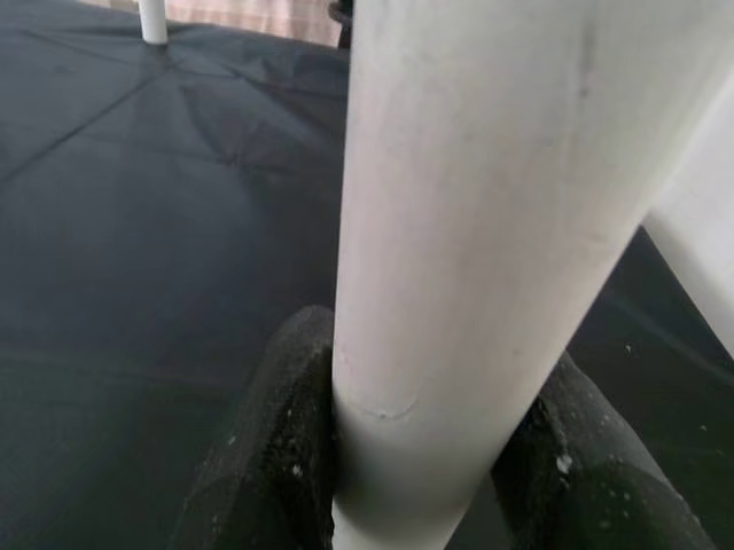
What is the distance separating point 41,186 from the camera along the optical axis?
0.303 meters

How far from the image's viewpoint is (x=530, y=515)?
6.3 cm

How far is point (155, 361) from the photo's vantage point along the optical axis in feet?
0.751

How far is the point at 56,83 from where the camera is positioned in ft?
1.312

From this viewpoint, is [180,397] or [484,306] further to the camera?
[180,397]

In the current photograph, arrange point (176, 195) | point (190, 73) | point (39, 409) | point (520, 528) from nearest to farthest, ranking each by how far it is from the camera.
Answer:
1. point (520, 528)
2. point (39, 409)
3. point (176, 195)
4. point (190, 73)

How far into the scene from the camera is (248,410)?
0.206 feet

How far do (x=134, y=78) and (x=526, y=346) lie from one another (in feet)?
1.599

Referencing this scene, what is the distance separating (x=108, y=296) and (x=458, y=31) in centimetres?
25.7

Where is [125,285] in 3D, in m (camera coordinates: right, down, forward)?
(-0.135, 0.009, 0.258)

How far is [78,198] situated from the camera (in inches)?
11.90

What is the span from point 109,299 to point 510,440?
0.792 feet

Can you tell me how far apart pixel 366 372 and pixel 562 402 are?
2.8 centimetres

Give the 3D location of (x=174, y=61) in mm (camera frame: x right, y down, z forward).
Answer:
(-199, -215, 477)

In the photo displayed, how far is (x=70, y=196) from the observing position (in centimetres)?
30.1

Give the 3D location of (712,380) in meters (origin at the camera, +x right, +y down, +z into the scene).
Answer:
(0.233, 0.075, 0.312)

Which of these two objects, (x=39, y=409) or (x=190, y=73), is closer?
(x=39, y=409)

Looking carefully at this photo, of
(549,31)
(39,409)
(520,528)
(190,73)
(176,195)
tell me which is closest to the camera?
(549,31)

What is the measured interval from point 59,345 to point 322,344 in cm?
20.8

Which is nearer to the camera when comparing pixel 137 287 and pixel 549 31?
pixel 549 31

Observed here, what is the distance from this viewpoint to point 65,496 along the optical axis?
0.178 m

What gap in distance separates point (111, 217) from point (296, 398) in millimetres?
284

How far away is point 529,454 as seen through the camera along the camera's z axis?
0.210 feet
